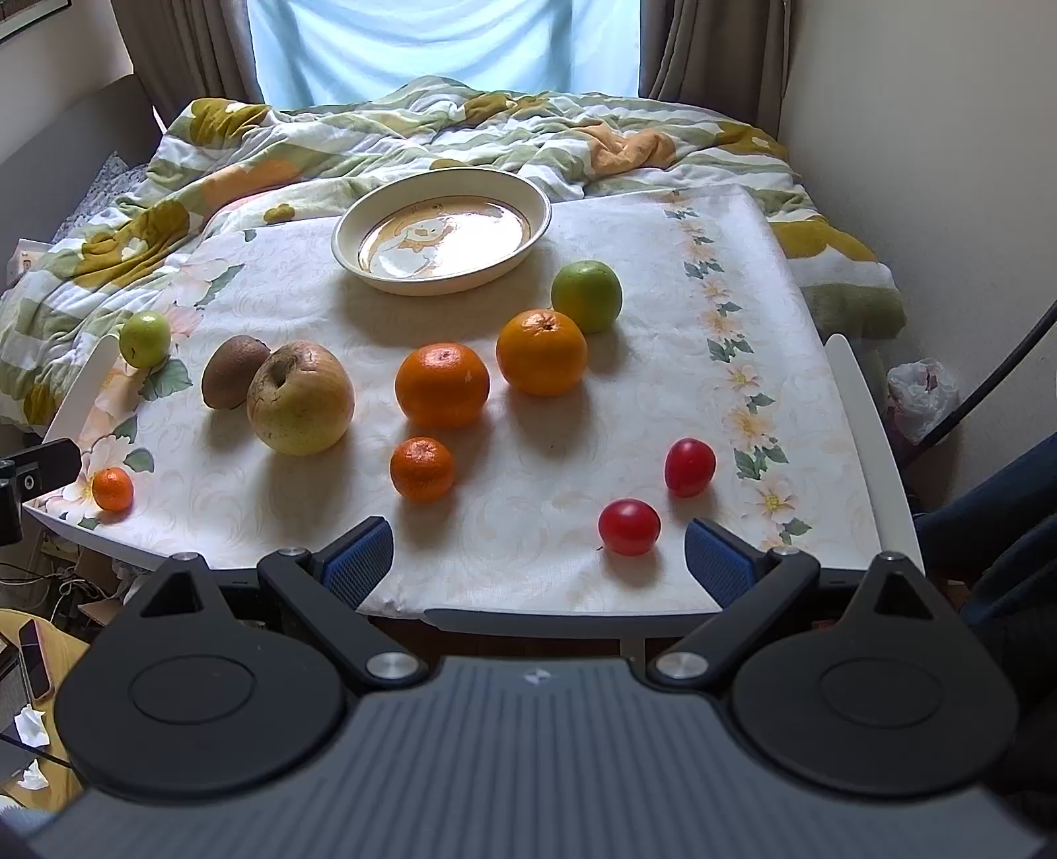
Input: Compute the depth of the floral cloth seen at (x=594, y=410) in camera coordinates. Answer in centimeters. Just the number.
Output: 31.8
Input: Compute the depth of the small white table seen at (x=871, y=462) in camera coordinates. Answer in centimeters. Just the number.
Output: 26.1
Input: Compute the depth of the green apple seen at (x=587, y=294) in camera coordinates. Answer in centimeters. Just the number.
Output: 33.5
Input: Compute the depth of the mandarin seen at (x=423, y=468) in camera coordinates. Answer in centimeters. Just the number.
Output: 26.3
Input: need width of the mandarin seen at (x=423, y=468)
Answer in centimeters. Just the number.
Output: 3.7
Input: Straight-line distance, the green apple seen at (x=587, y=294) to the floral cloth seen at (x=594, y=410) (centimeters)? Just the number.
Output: 8.2
